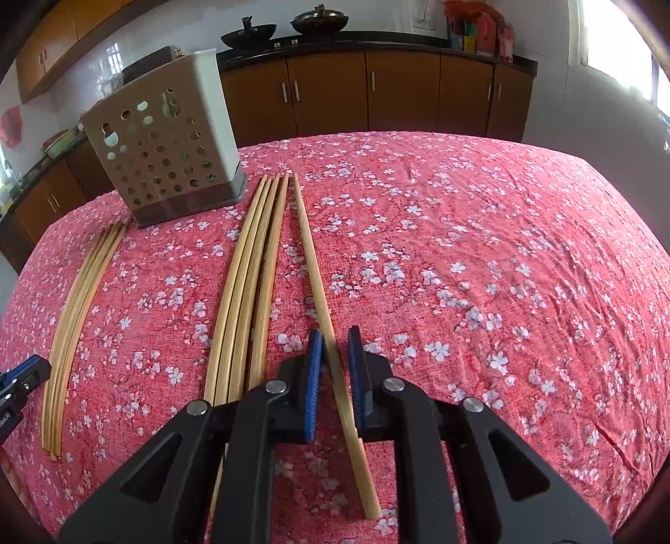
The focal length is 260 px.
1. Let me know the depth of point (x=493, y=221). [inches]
Looks like 7.3 in.
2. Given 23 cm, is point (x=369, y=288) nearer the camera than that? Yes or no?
yes
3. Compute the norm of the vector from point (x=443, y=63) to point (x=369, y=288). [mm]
Looks like 1467 mm.
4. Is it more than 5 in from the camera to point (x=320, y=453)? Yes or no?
no
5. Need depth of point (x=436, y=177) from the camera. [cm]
Its depth is about 23.0 cm.
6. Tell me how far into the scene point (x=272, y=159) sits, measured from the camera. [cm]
Somewhere near 27.2 cm.
